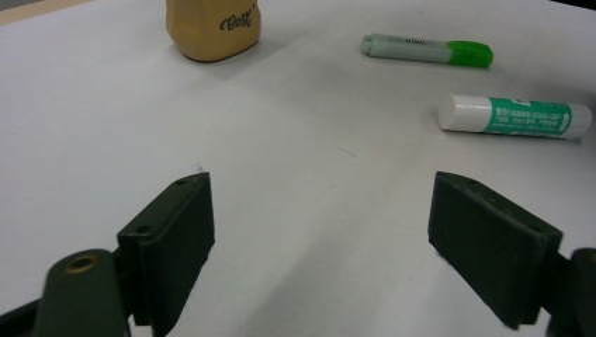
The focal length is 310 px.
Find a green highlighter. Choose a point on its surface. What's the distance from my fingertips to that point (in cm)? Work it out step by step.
Where the fingertips would meet: pixel (325, 186), depth ≈ 11.2 cm
Green highlighter: pixel (425, 49), depth ≈ 27.9 cm
Ahead = object depth − fingertip depth = 27.9 − 11.2 = 16.7 cm
Right of the fingertips ≈ 10.8 cm
Down from the fingertips ≈ -11.6 cm
Total distance = √(ahead² + right² + down²) = √(16.7² + 10.8² + (-11.6)²) = 23.0 cm
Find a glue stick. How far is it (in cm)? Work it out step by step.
Position in the image: (513, 117)
Opposite edges: (513, 134), (516, 100)
Span in the image = √((516 − 513)² + (134 − 100)²) = 34 px
Physical span ≈ 2.4 cm
Distance from the camera = focal length × physical span ÷ span in the image = 310 × 2.4 ÷ 34 = 21.9 cm
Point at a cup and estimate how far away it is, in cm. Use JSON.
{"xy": [212, 27], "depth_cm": 24.5}
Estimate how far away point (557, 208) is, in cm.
18.4
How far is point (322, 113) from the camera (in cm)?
23.3
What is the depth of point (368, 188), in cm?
18.7
